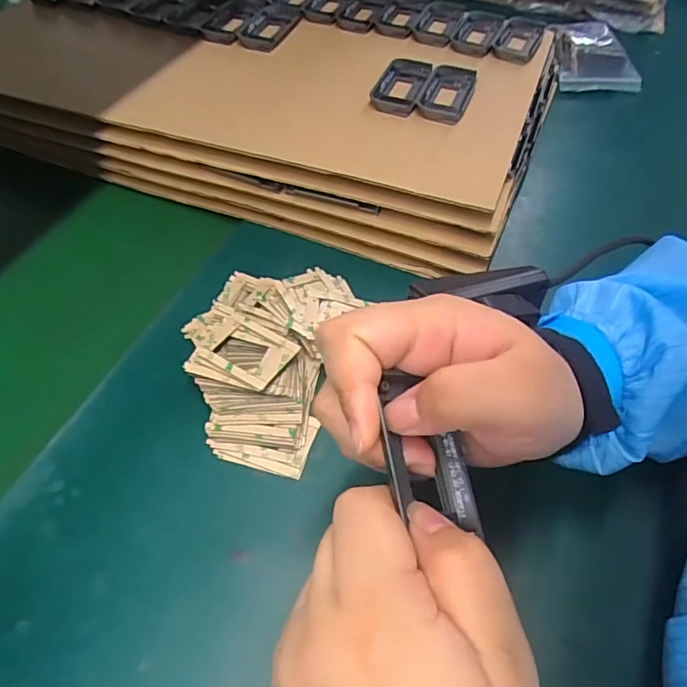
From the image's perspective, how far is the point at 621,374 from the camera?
9.33 inches

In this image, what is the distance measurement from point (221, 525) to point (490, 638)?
172 millimetres

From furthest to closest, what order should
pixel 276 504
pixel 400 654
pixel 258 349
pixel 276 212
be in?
pixel 276 212, pixel 258 349, pixel 276 504, pixel 400 654

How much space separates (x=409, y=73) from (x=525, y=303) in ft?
0.961

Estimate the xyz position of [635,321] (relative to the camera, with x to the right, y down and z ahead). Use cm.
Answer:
(13.9, -1.0, 24.0)

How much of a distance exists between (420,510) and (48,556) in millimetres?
207

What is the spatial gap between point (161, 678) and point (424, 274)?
0.945ft

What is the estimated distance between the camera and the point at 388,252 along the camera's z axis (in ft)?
1.297

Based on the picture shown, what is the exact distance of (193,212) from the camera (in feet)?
1.491

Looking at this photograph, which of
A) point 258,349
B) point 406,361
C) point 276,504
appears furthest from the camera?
point 258,349

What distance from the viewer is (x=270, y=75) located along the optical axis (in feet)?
1.670

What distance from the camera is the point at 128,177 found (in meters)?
0.459

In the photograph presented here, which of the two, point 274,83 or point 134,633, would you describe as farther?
point 274,83

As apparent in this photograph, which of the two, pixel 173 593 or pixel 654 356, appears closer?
pixel 654 356

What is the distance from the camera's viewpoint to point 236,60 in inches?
19.63

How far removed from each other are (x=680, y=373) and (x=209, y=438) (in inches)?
9.81

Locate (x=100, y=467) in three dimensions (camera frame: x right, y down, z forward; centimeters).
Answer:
(-13.5, 7.0, 31.2)

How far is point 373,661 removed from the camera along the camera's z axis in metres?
0.150

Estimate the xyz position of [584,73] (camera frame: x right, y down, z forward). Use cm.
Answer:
(25.2, -28.1, 52.8)

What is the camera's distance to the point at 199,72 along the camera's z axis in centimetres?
50.6

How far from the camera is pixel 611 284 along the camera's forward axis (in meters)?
0.252

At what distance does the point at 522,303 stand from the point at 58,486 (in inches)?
10.54

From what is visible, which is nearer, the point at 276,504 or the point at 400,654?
the point at 400,654
